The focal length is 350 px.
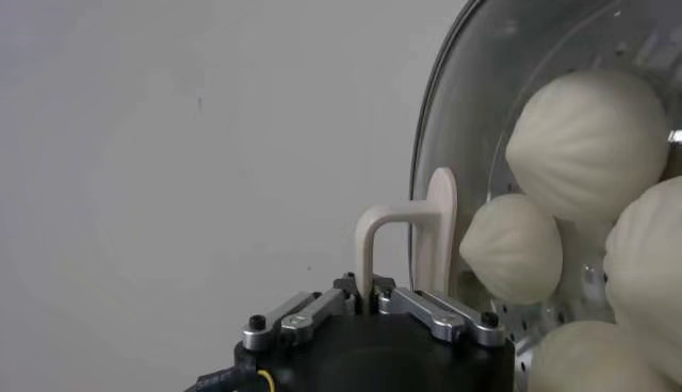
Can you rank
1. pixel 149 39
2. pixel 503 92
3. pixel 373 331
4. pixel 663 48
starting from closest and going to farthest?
pixel 373 331
pixel 663 48
pixel 503 92
pixel 149 39

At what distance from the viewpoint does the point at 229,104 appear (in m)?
0.457

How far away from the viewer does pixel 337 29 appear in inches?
17.99

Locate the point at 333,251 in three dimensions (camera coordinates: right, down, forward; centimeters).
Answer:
(-1.6, 7.2, 48.4)

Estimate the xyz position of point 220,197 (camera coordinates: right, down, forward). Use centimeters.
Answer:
(-16.6, -0.2, 46.7)

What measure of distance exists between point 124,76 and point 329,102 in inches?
10.47

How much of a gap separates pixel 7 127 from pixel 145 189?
0.184 metres

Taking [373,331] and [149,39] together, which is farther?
[149,39]

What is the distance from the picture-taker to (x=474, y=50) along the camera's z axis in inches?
8.77

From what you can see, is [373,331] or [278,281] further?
[278,281]

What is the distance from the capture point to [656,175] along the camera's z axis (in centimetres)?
15.8

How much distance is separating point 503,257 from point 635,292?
0.113 m

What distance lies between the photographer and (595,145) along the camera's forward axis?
16.3cm

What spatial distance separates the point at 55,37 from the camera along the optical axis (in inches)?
17.13

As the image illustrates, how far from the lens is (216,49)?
1.473ft

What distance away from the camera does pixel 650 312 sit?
11.9cm

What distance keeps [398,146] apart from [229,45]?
0.841ft

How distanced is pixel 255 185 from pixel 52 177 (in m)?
0.261

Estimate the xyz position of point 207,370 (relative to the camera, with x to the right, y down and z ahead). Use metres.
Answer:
(-0.192, 0.239, 0.487)

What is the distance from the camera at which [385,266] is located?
49.2 cm

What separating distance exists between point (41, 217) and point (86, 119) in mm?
143

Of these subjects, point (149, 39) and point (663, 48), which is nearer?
point (663, 48)

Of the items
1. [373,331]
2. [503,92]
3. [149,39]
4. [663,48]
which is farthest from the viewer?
[149,39]
